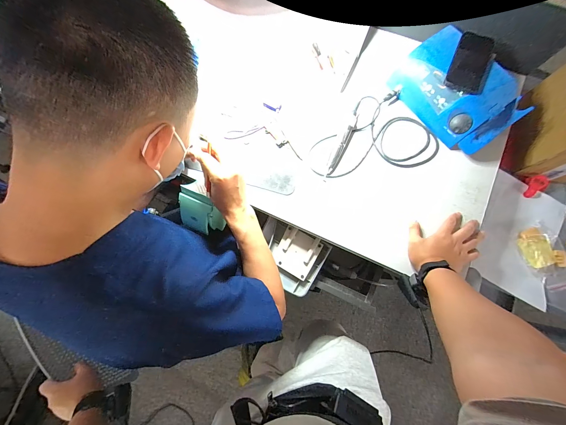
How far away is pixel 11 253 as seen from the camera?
0.26 metres

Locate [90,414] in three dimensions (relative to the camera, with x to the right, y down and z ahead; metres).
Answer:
(-0.378, 0.395, 0.478)

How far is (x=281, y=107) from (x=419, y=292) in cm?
51.7

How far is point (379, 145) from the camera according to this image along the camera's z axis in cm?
59.2

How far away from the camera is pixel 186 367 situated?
4.199 feet

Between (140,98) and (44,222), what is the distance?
6.63 inches

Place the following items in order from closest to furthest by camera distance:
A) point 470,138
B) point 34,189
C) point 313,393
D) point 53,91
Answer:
point 53,91 < point 34,189 < point 313,393 < point 470,138

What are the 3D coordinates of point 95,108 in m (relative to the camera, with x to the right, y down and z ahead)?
(-0.167, -0.093, 0.218)

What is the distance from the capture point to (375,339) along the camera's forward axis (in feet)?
4.38

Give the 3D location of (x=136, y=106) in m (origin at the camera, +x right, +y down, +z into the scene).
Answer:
(-0.139, -0.101, 0.232)

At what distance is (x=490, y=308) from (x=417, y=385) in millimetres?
1260

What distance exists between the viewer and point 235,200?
474 mm

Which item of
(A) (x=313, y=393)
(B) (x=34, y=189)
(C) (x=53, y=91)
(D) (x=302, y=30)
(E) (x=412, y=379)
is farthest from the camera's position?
(E) (x=412, y=379)

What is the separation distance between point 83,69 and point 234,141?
0.41 meters

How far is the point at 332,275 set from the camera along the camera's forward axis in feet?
2.16

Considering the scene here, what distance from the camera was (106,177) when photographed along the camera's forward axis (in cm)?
26.5

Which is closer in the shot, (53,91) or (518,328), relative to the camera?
(53,91)

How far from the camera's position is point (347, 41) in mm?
647

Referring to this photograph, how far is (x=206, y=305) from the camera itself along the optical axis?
12.61 inches

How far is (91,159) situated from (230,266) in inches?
10.99

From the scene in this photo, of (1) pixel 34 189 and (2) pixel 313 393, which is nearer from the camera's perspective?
(1) pixel 34 189

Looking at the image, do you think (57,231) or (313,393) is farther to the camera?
(313,393)

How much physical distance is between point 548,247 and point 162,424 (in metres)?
1.71
